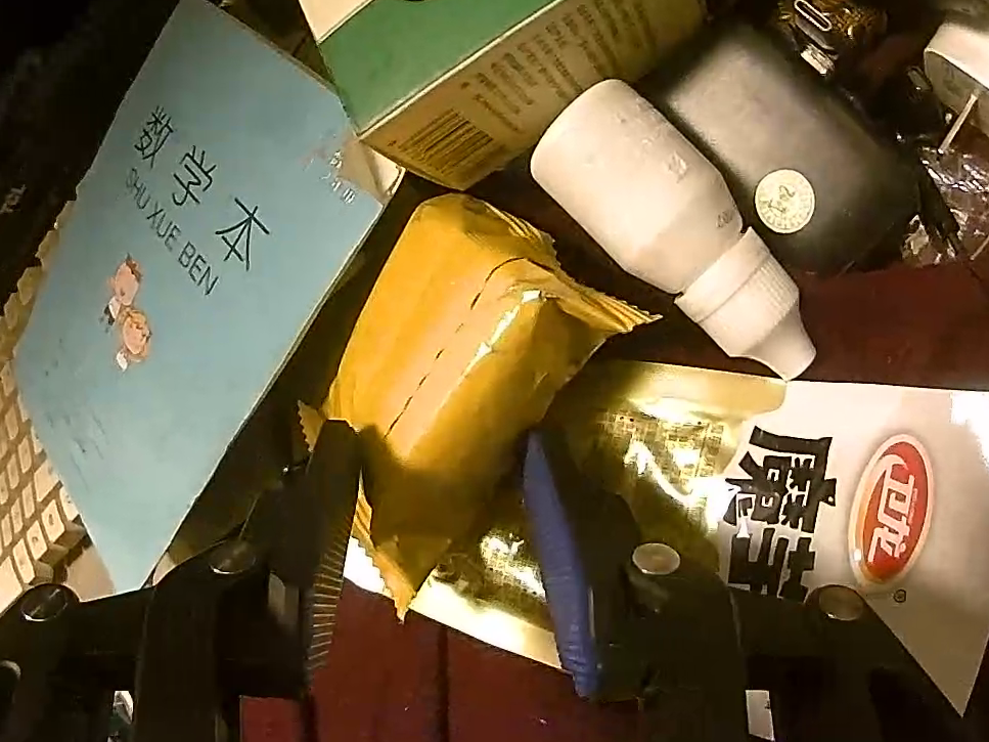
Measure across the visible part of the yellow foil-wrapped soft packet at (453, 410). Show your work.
Physical span: about 4.2 cm
Endpoints: (352, 330), (511, 456)
Span in pixels = sqrt((511 - 352)^2 + (456 - 330)^2) = 203 px
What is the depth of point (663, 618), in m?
0.065
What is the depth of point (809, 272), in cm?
9.7
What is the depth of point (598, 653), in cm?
6.2
